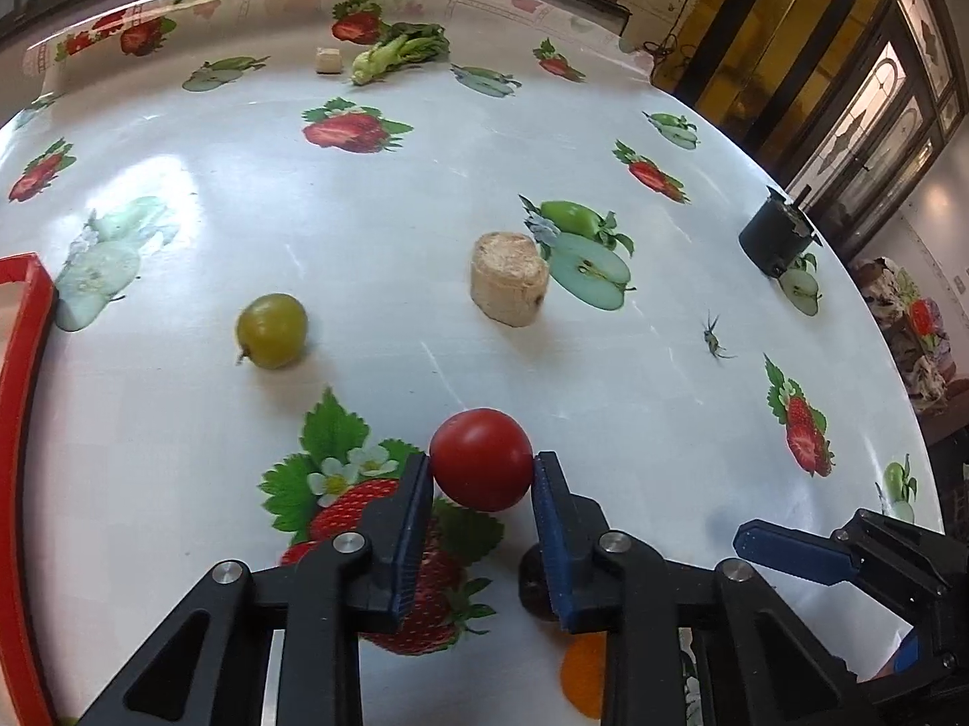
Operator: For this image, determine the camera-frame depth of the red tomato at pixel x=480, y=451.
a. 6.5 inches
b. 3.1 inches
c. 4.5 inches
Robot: c
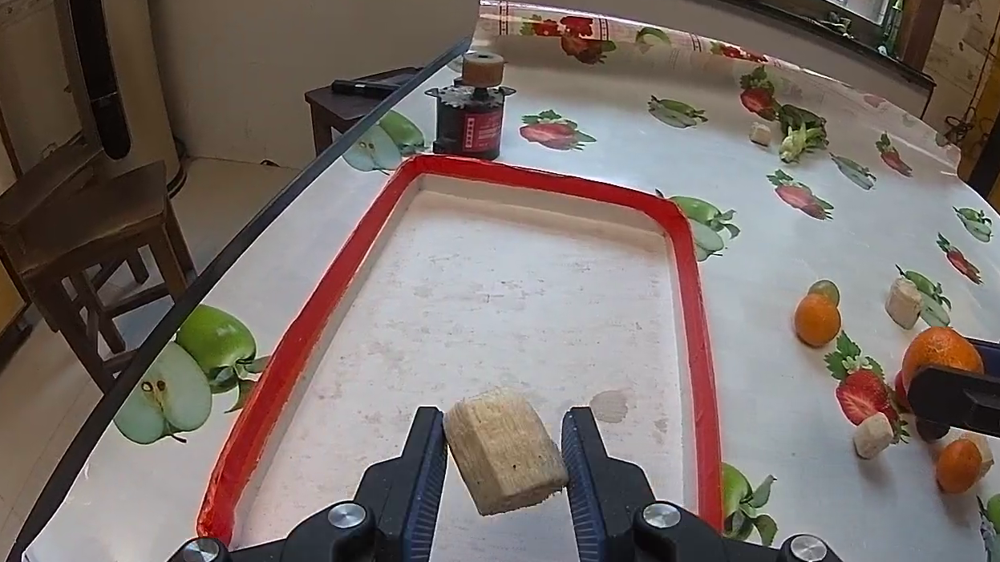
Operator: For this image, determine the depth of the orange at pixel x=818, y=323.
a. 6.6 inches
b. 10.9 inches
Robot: b
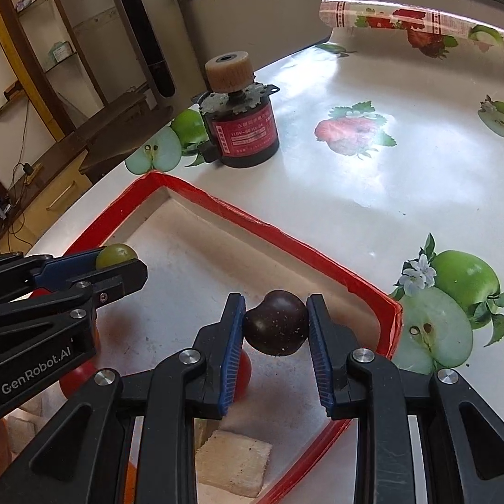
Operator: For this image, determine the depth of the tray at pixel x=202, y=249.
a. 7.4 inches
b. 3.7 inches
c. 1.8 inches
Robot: a
